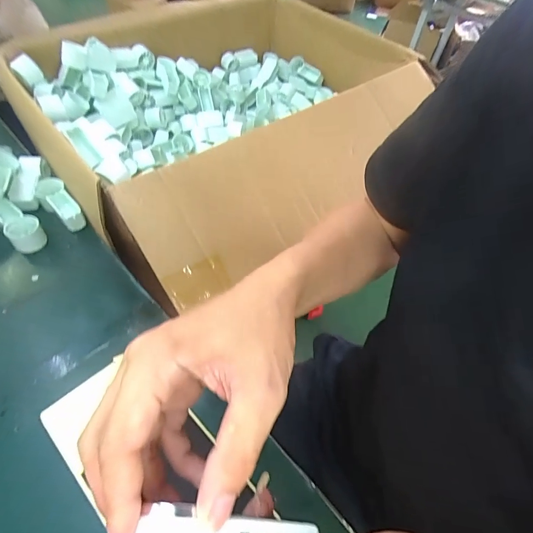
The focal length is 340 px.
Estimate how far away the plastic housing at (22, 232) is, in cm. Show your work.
Opposite edges: (15, 217), (34, 253)
Real span ~ 5.5 cm
Span in the image = sqrt((34 - 15)**2 + (253 - 217)**2) = 41 px
Depth = focal length * real span / span in the image = 340 * 5.5 / 41 = 45.6 cm
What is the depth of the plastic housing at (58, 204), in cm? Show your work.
Opposite edges: (41, 179), (78, 231)
Real span ~ 9.3 cm
Span in the image = sqrt((78 - 41)**2 + (231 - 179)**2) = 64 px
Depth = focal length * real span / span in the image = 340 * 9.3 / 64 = 49.4 cm
